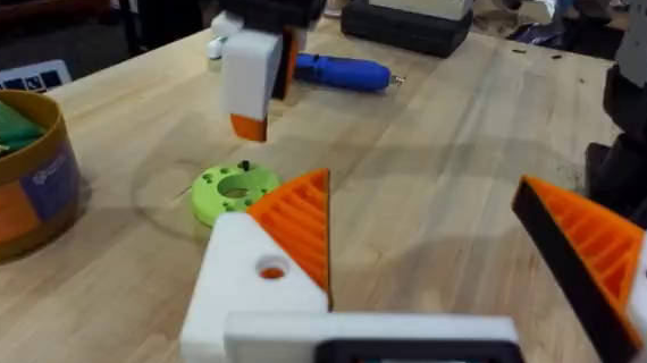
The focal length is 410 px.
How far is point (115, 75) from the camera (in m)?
0.644
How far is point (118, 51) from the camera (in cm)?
291.9
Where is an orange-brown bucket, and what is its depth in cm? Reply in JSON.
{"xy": [22, 187], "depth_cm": 32.0}
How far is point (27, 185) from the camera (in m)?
0.323
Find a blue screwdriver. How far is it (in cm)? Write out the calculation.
Pixel: (354, 74)
Opposite edges: (347, 89), (351, 59)
Size in the image = √((351 - 347)² + (89 - 59)²) = 30 px
Actual size ≈ 4.5 cm
Distance from the camera = focal length · actual size / size in the image = 410 · 4.5 / 30 = 61.5 cm
